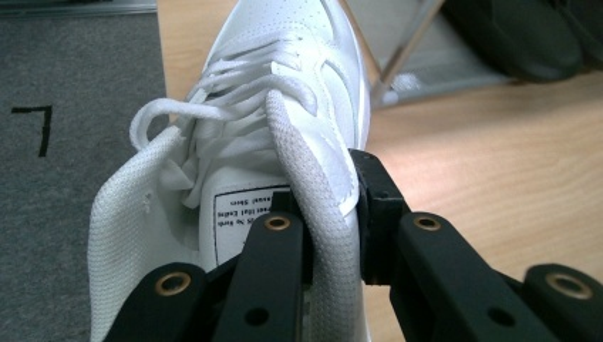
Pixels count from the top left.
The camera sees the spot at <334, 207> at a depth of 79 mm.
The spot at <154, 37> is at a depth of 1045 mm.
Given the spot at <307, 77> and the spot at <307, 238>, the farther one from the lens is the spot at <307, 77>.
